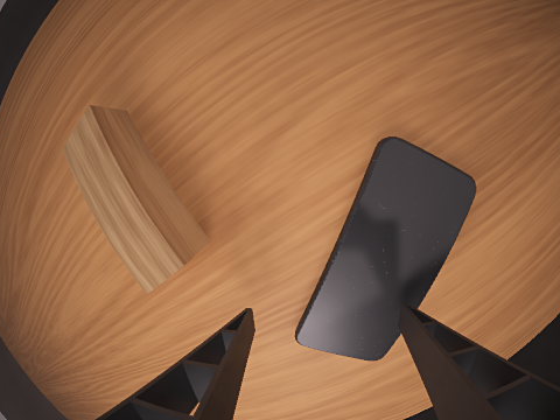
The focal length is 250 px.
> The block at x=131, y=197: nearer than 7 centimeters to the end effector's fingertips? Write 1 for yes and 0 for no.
0
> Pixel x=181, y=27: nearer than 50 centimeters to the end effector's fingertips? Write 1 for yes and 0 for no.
1
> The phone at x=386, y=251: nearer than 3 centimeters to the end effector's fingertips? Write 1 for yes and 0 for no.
0
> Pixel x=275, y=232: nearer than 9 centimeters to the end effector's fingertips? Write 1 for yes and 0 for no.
1
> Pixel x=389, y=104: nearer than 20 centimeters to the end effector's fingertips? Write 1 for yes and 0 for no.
1
